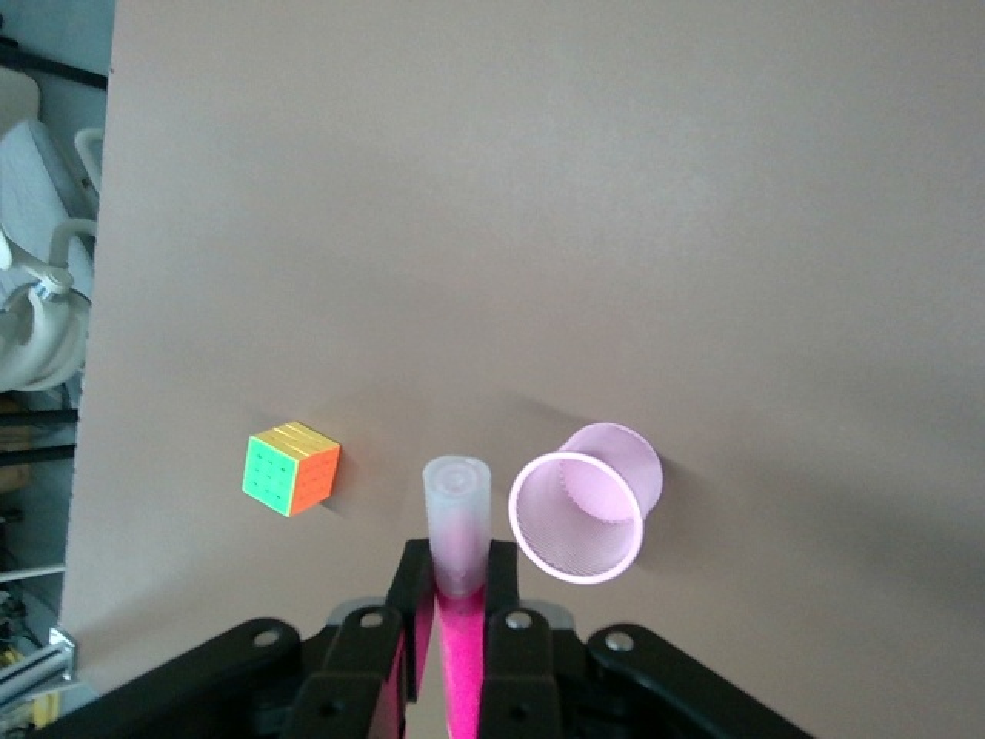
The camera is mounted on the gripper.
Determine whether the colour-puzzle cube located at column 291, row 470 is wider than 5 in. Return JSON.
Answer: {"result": false}
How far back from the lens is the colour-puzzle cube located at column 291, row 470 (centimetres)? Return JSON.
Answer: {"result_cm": 53}
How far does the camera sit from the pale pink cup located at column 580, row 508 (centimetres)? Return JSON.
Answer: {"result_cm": 48}
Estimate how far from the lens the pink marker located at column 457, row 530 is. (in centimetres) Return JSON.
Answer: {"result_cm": 14}
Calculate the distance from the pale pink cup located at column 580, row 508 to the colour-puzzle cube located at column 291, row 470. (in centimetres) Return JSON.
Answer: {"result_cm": 26}
